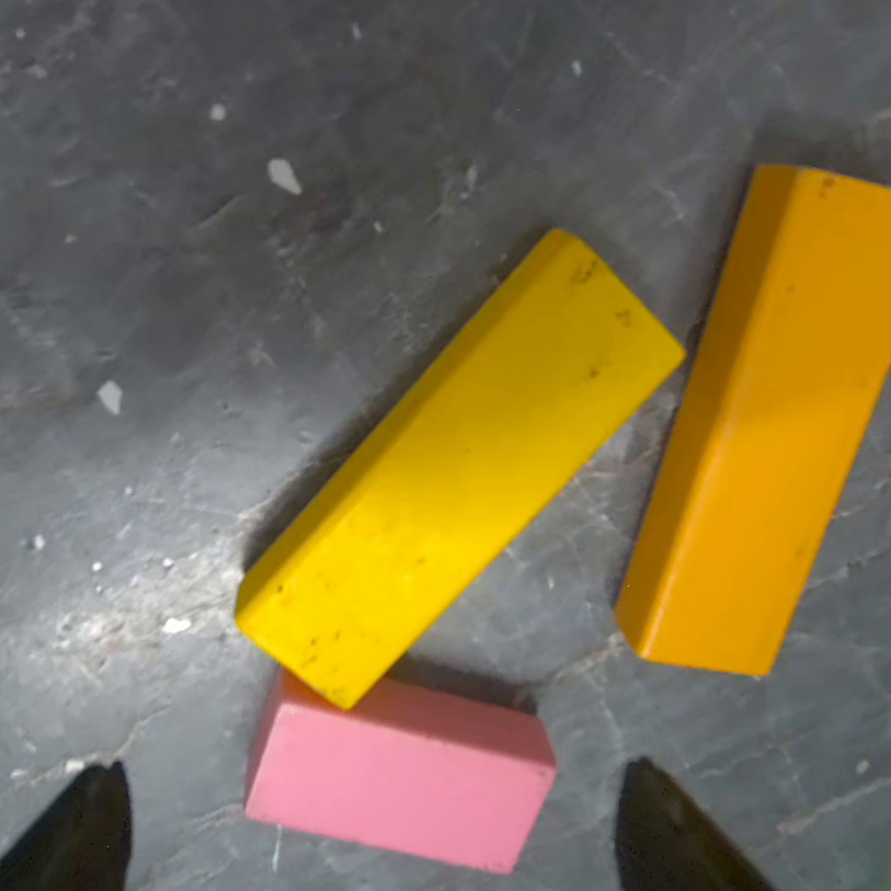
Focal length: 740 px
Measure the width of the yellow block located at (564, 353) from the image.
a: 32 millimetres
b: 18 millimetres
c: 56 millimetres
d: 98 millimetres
a

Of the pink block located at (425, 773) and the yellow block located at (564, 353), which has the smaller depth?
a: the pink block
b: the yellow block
b

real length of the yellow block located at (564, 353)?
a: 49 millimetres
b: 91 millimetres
b

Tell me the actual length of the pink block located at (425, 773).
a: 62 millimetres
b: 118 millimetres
a

